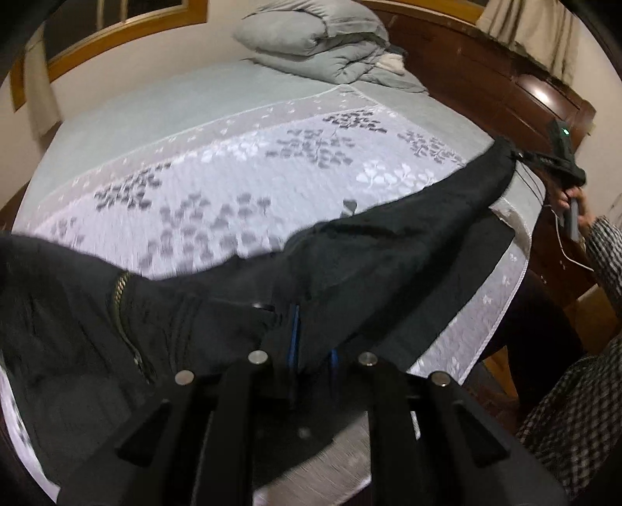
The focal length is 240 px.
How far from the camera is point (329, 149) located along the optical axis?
0.469 meters

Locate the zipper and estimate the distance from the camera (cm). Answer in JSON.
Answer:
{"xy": [121, 288], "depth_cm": 16.9}

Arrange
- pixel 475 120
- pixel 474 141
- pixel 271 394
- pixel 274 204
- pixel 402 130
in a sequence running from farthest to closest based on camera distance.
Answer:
1. pixel 475 120
2. pixel 474 141
3. pixel 402 130
4. pixel 274 204
5. pixel 271 394

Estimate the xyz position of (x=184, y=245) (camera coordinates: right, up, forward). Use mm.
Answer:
(-169, 16, 287)

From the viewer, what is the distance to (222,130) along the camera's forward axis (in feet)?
1.628

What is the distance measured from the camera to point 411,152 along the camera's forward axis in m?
0.510

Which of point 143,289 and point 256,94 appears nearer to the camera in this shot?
point 143,289

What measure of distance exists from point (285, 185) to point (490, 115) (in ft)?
3.993

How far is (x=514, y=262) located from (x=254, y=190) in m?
0.510

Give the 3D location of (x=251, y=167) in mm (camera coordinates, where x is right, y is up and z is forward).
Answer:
(-108, 161, 402)

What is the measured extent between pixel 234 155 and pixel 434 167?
0.444 meters

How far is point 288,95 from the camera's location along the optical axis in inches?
27.05

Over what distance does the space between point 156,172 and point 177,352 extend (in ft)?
1.259

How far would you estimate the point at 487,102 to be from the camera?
2.584ft

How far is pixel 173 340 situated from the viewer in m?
0.157

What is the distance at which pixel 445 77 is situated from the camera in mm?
889

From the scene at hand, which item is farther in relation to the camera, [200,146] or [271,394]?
[200,146]

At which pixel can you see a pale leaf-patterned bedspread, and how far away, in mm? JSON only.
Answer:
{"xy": [272, 175], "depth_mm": 393}

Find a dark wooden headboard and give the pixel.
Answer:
[486, 82]

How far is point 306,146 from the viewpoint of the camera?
46.6cm
